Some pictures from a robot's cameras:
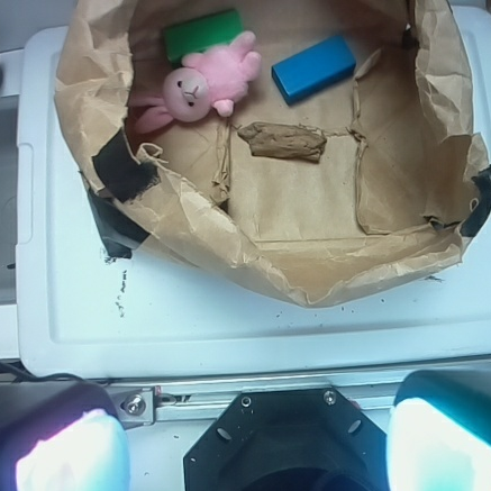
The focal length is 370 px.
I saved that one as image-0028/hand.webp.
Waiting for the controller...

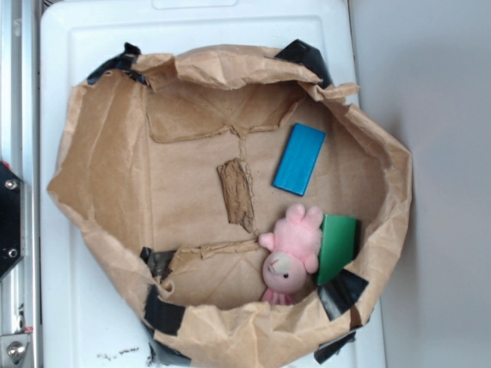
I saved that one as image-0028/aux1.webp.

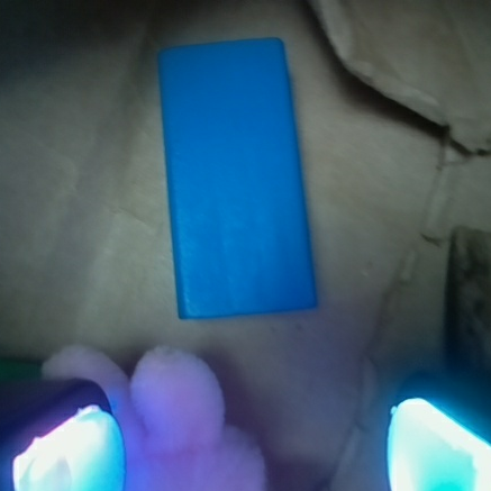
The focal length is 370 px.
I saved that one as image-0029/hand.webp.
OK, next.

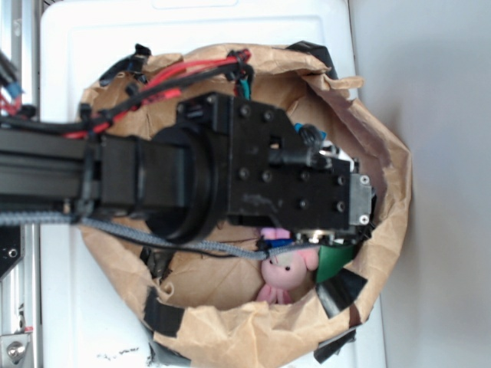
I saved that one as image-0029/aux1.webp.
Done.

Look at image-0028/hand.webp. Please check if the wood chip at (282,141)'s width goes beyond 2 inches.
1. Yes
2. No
2
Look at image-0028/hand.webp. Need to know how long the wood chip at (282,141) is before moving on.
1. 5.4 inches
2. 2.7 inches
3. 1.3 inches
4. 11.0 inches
2
